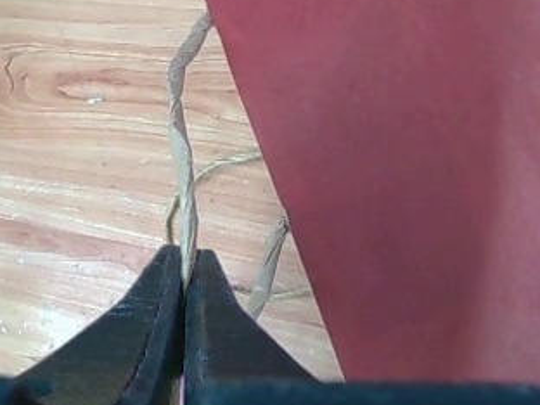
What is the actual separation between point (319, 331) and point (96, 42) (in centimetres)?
21.6

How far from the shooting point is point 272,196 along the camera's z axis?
1.159ft

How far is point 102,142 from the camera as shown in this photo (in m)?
0.385

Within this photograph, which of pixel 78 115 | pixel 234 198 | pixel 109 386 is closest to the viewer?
pixel 109 386

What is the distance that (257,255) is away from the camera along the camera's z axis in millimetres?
349

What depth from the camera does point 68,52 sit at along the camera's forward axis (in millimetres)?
404

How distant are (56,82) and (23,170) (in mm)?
58

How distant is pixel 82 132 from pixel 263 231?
0.128 m

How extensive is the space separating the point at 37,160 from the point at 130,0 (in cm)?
11.2

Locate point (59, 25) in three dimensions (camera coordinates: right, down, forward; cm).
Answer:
(-13.2, -11.1, 40.9)

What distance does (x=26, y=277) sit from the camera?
0.380 metres

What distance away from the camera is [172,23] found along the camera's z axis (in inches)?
15.32

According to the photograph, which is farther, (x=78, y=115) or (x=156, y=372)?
(x=78, y=115)

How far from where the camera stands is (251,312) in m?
0.341

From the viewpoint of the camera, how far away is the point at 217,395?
0.111ft

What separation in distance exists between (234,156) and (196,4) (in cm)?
9.7

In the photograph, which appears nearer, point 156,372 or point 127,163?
point 156,372

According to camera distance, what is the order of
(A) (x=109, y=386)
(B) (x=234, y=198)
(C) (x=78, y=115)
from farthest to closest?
(C) (x=78, y=115), (B) (x=234, y=198), (A) (x=109, y=386)

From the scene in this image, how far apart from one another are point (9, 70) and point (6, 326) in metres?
0.160

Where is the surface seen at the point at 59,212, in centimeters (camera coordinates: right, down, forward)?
(-12.2, 0.5, 38.3)

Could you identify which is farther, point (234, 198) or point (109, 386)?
point (234, 198)

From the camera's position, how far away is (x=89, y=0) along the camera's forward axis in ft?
1.337

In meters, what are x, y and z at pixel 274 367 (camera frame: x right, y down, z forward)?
(0.000, 0.020, 0.083)
